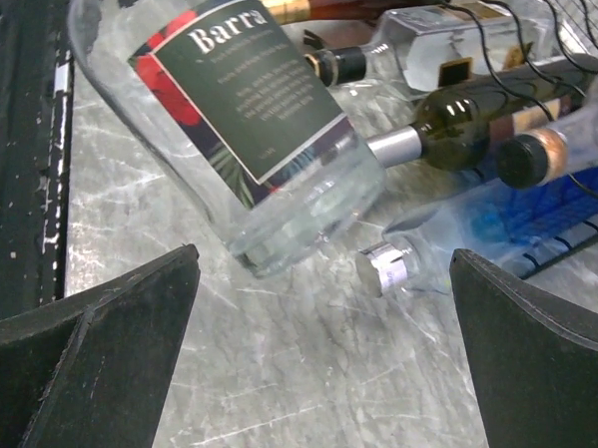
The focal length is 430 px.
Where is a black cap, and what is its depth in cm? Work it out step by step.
Pixel: (519, 156)
Endpoints: (498, 174), (545, 151)
Size in the image = √((545 − 498)² + (174 − 151)²) = 52 px
Actual size ≈ 2.6 cm
Depth = focal length × actual size / size in the image = 430 × 2.6 / 52 = 21.5 cm
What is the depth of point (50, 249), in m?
0.316
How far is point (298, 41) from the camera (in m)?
0.452
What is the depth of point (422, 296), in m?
0.355
